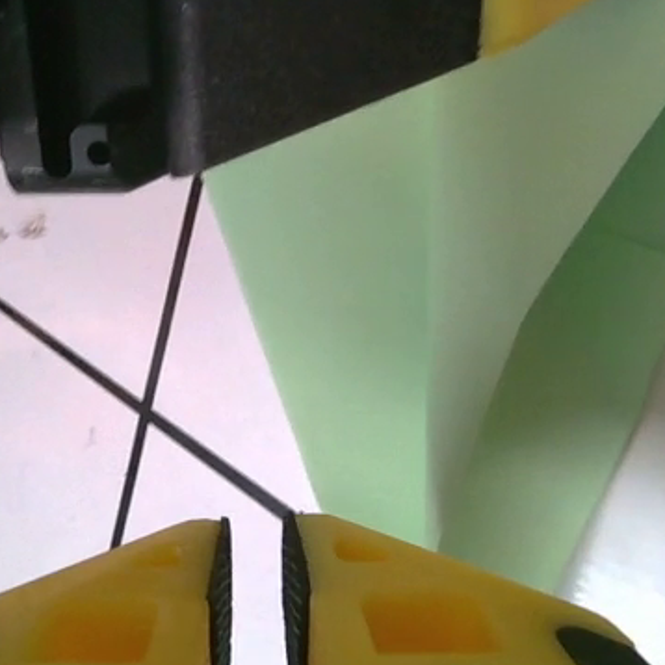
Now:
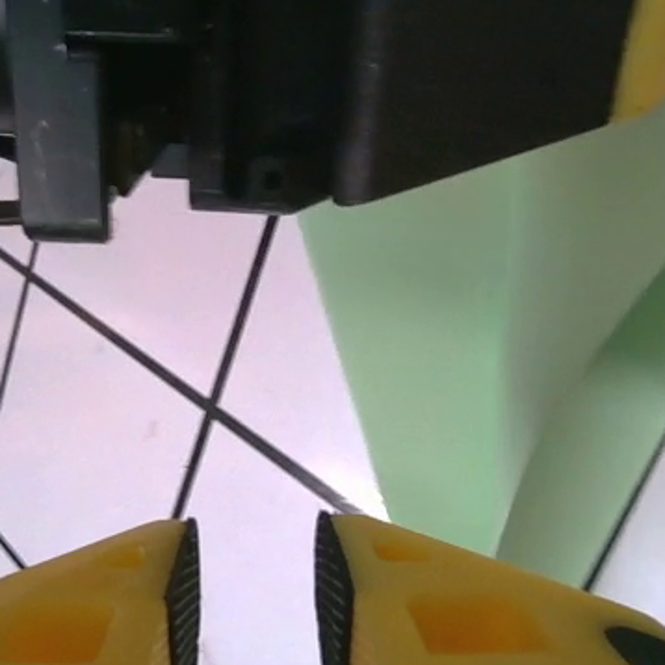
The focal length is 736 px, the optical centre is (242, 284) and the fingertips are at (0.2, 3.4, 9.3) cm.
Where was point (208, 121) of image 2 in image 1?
[16, 89]
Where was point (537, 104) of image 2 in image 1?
[388, 37]
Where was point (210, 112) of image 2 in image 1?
[17, 78]
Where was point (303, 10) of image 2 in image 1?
out of view
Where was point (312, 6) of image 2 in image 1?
out of view
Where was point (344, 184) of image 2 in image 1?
[176, 151]
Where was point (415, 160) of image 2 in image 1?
[251, 117]
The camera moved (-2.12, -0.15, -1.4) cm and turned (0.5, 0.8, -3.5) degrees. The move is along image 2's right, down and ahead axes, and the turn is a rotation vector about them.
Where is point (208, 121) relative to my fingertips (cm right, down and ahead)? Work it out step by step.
Same point in image 1: (16, 89)
Lens distortion: small
With the camera's turn undone = (16, 89) rotated by (-0.5, -0.8, 3.5) degrees = (17, 81)
Shift in x = 17 − 208 = -191 px
Pixels from centre = 17 − 242 = -225 px
Depth = (focal length × move right − pixels from centre × move ahead) / shift = (736 × (-2.12) − (-225) × (-1.4)) / (-191) = (-1560.32 − 315) / (-191) = -1875.32 / (-191) = 9.8 cm
Right of the camera = (x − centre x) × depth / focal length = (208 − 242) × 9.8 / 736 = -0.5 cm
Down from the camera = (y − centre y) × depth / focal length = (121 − 284) × 9.8 / 736 = -2.2 cm
Offset = (right, down, depth) − fingertips = (-0.5, -2.2, 9.8) − (0.2, 3.4, 9.3) = (-0.7, -5.6, 0.5) cm
Between the fingers? no
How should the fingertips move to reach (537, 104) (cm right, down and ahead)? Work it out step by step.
Same point in image 1: (388, 37)
Lens distortion: small
With the camera's turn undone = (388, 37) rotated by (-0.5, -0.8, 3.5) degrees = (391, 54)
Shift in x = 391 − 537 = -146 px
Pixels from centre = 391 − 242 = 149 px
Depth = (focal length × move right − pixels from centre × move ahead) / shift = (736 × (-2.12) − 149 × (-1.4)) / (-146) = (-1560.32 − (-208.6)) / (-146) = -1351.72 / (-146) = 9.3 cm
Right of the camera = (x − centre x) × depth / focal length = (537 − 242) × 9.3 / 736 = 3.7 cm
Down from the camera = (y − centre y) × depth / focal length = (104 − 284) × 9.3 / 736 = -2.3 cm
Offset = (right, down, depth) − fingertips = (3.7, -2.3, 9.3) − (0.2, 3.4, 9.3) = (3.5, -5.7, 0.0) cm
Between the fingers? no
